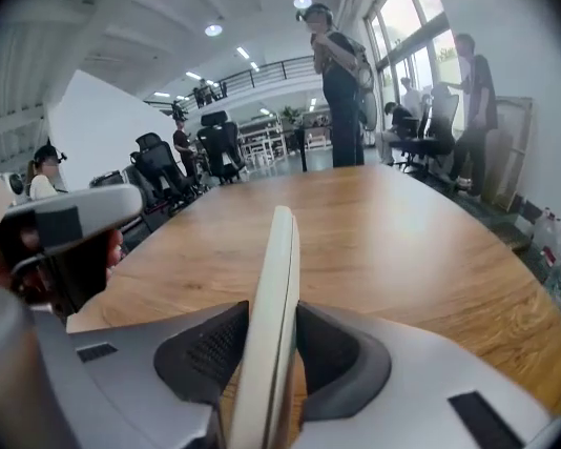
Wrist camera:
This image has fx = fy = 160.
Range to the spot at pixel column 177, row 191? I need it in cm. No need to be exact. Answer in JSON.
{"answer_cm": 167}

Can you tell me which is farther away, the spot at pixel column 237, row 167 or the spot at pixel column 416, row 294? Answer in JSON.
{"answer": "spot at pixel column 237, row 167"}

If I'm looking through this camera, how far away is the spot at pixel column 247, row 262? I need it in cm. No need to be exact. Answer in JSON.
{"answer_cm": 29}

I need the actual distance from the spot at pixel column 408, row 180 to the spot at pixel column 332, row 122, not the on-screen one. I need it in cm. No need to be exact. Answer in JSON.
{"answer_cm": 94}

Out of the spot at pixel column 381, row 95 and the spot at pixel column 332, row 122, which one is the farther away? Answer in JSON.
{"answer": "spot at pixel column 381, row 95"}

